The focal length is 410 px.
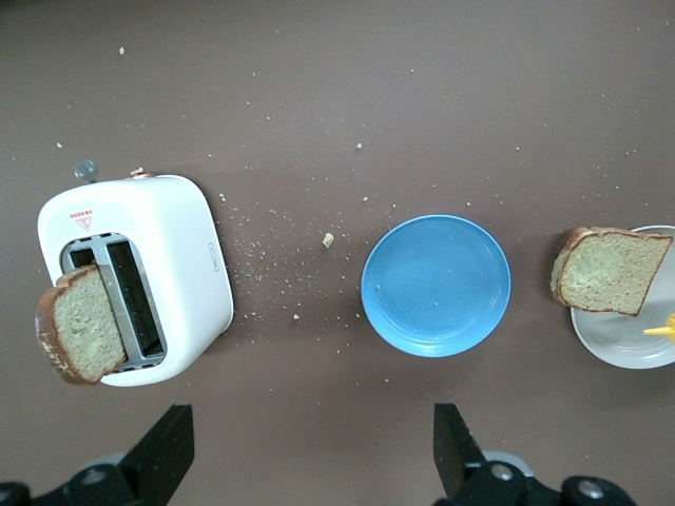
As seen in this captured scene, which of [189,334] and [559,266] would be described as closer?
[189,334]

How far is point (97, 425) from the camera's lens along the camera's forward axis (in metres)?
0.645

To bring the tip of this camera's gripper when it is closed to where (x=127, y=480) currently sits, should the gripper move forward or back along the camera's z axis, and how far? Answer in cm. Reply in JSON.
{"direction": "back", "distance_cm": 5.8}

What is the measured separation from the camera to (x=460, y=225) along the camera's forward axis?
525mm

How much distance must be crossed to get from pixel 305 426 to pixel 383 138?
1.435 ft

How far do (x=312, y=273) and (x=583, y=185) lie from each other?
0.375 m

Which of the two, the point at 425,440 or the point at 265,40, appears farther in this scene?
the point at 425,440

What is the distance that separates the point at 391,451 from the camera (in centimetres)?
62.5

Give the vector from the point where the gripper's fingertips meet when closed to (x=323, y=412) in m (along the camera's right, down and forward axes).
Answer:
(-0.016, 0.172, 0.452)

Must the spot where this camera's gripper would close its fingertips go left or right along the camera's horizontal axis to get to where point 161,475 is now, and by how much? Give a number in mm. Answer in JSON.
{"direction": "left", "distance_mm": 44}

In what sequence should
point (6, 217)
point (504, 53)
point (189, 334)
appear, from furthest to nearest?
1. point (6, 217)
2. point (504, 53)
3. point (189, 334)

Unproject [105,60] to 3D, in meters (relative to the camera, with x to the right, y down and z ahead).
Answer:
(-0.305, -0.256, 0.525)

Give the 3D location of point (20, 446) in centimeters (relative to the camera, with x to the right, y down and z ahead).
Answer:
(-52.1, 30.7, 66.1)

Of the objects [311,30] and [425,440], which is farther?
[425,440]

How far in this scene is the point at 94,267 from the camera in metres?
0.419

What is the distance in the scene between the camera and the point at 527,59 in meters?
0.497

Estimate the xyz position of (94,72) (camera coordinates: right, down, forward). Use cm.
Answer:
(-32.2, -24.3, 52.9)

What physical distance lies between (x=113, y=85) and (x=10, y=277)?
32.5cm

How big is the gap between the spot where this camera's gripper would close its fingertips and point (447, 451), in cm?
5.7

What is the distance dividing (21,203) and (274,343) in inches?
16.09

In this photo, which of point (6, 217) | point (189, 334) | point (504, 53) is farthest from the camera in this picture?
point (6, 217)

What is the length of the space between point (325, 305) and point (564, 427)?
1.307 ft

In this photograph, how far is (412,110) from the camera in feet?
1.697

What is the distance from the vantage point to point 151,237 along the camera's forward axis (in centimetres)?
41.1

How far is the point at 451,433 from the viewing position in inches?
4.85

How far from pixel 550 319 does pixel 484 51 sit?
0.366m

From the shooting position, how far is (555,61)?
496mm
